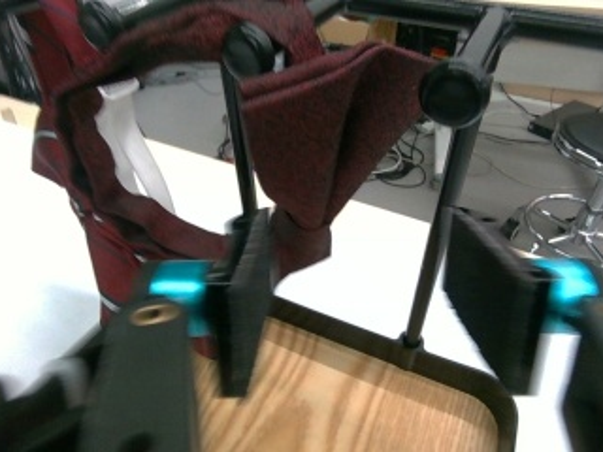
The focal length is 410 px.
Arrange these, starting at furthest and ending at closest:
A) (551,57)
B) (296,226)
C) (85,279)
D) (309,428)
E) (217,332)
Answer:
(551,57)
(85,279)
(309,428)
(296,226)
(217,332)

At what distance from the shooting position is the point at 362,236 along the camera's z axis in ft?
1.08

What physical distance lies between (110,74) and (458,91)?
7.9 cm

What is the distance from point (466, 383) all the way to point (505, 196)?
140.3 centimetres

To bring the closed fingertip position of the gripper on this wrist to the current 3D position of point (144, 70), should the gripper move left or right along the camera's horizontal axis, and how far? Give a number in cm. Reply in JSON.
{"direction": "left", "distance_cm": 5.0}

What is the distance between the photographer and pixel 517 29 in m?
0.10

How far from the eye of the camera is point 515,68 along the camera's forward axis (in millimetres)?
1492

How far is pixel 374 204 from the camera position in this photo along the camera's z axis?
1430mm

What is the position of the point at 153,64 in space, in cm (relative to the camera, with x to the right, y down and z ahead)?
(-3.4, -3.7, 9.4)

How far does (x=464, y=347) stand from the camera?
0.24 m

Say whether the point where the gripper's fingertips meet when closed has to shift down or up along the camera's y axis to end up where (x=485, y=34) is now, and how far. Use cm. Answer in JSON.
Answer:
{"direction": "up", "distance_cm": 5.1}

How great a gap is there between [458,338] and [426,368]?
0.157 feet

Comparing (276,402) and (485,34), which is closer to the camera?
(485,34)

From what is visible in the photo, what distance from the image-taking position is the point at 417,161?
1633 millimetres

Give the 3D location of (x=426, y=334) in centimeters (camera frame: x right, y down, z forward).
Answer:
(7.8, 6.7, 25.2)

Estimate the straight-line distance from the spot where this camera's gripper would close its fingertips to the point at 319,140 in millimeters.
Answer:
37

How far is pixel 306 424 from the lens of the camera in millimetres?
201

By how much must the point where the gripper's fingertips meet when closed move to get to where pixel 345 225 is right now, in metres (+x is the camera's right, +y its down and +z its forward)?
(0.024, -0.007, 0.230)

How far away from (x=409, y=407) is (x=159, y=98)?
84.84 inches

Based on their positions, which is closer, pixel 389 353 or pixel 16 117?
pixel 389 353

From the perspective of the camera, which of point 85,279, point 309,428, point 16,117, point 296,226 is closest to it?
point 296,226

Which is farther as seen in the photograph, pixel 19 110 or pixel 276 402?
pixel 19 110

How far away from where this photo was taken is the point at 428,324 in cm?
25.8

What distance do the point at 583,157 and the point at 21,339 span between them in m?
1.04

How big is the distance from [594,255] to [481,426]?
1159 millimetres

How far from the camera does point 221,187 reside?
402mm

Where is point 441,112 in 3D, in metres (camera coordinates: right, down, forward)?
(0.026, -0.022, 0.076)
